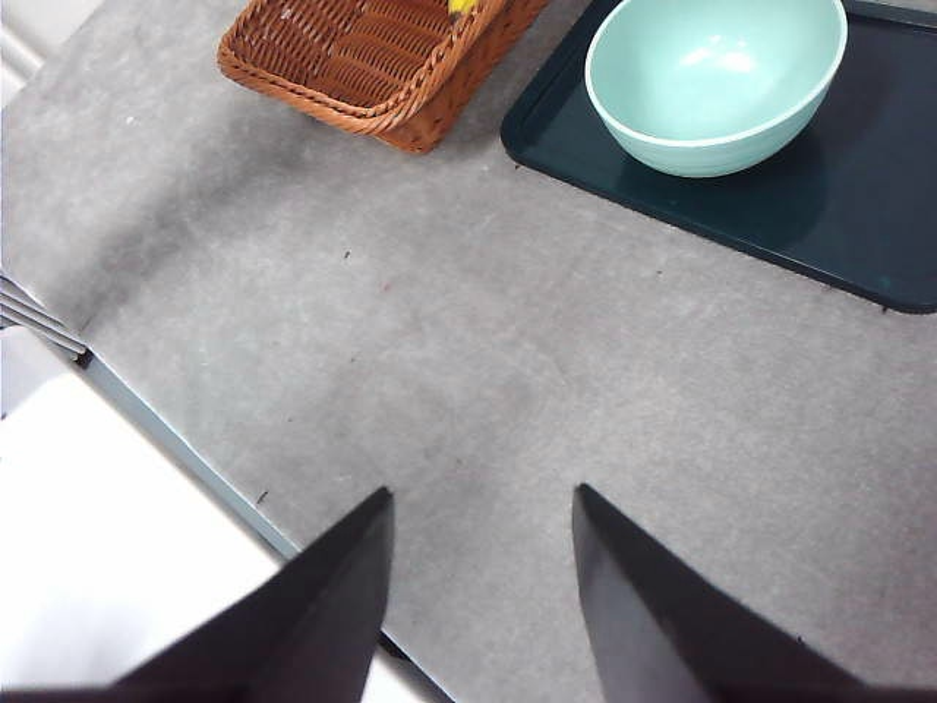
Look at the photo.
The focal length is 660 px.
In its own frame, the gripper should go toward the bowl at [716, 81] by 13.3 cm to the right and 7.8 cm up.
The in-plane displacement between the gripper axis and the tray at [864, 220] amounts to 18.2 cm to the right and 1.5 cm up.
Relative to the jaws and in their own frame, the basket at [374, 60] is 7.7 cm to the left, 9.4 cm up and 42.3 cm forward.
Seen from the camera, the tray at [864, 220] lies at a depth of 31.6 cm.
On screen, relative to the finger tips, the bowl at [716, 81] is higher.
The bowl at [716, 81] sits 37.3 cm from the camera.
